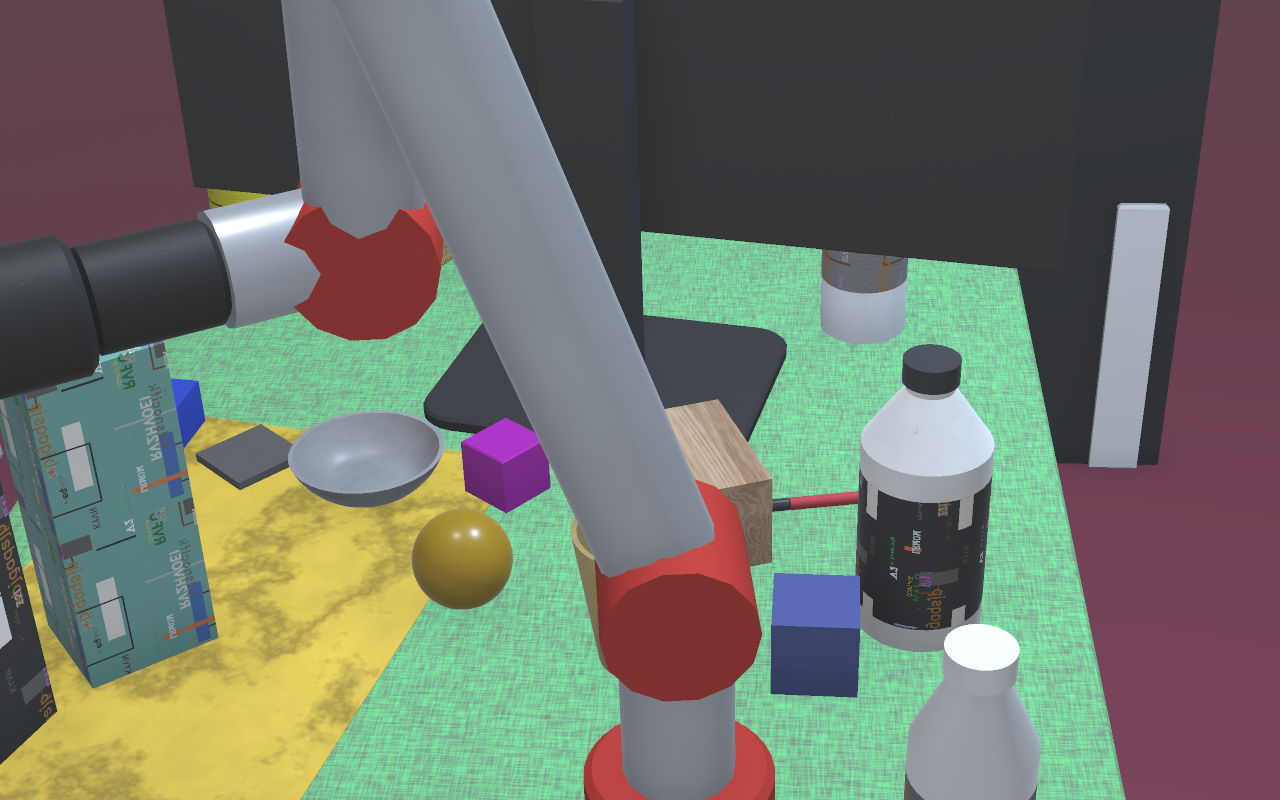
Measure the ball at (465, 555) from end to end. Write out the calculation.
True size ≈ 5.5 cm
Opposite edges: (426, 594), (498, 523)
Size in pixels = √((498 - 426)² + (594 - 523)²) = 101 px
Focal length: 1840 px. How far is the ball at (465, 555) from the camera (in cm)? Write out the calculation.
Distance from the camera = focal length × true size / size in pixels = 1840 × 5.5 / 101 = 100.2 cm
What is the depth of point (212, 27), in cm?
119.6
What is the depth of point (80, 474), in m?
0.929
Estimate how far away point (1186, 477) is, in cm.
252.7
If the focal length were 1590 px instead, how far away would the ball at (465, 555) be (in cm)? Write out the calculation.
Distance from the camera = focal length × true size / size in pixels = 1590 × 5.5 / 101 = 86.6 cm
